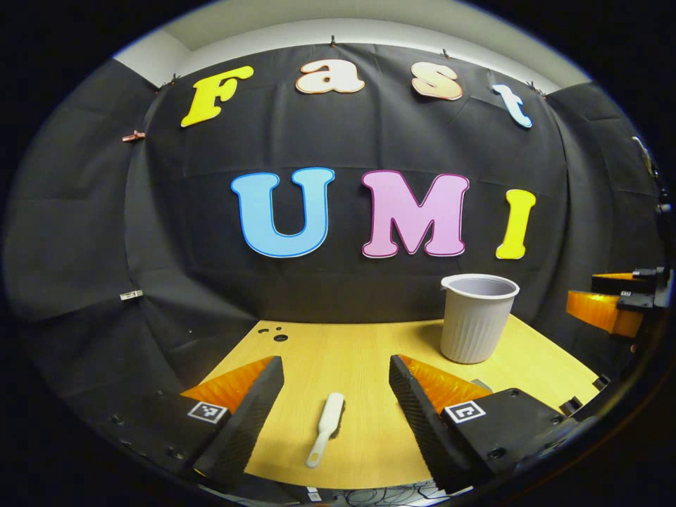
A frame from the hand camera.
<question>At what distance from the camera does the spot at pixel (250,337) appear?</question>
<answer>72 cm.</answer>
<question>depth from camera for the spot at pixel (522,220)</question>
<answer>63 cm.</answer>
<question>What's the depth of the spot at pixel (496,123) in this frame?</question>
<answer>53 cm.</answer>
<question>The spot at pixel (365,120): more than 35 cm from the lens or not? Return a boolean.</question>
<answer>True</answer>
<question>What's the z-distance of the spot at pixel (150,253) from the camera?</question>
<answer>64 cm.</answer>
